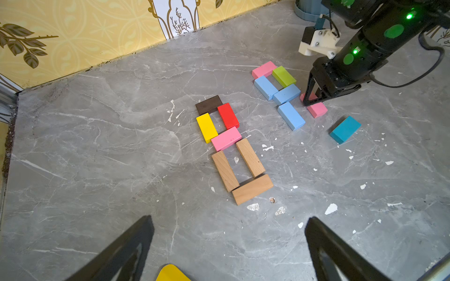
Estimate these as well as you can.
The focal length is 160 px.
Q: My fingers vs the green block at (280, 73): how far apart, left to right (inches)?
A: It comes to 5.3 in to the right.
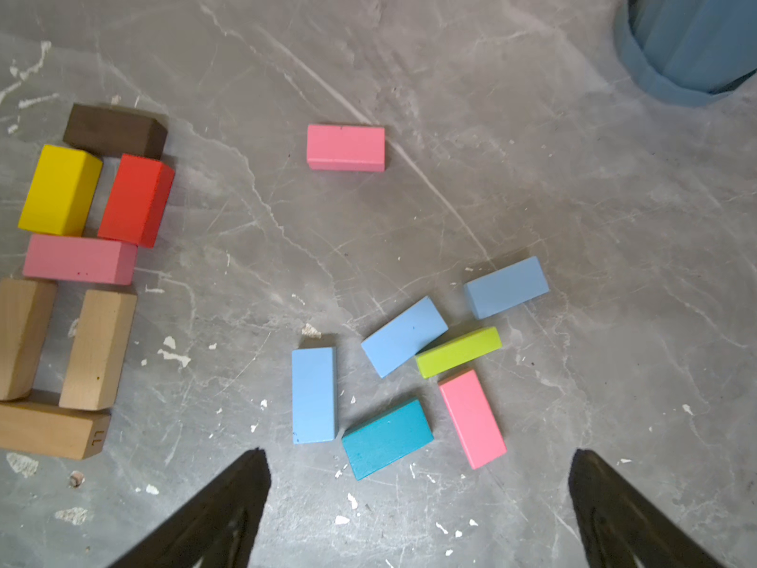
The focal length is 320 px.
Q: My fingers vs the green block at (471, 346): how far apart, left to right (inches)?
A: It comes to 1.6 in to the right.
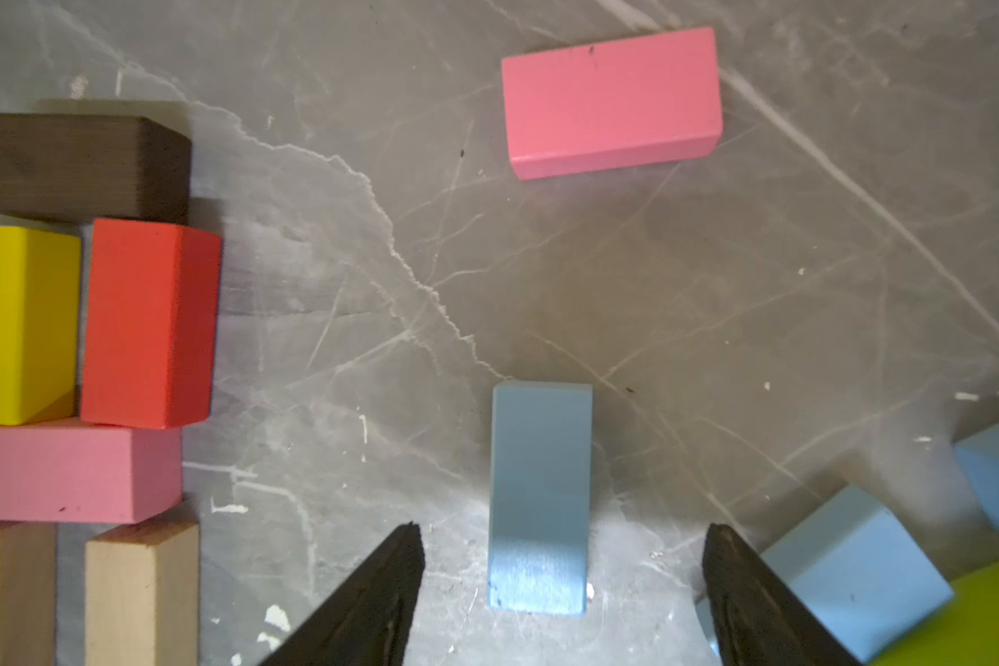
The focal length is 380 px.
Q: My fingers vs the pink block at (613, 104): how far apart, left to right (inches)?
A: It comes to 0.6 in to the right.
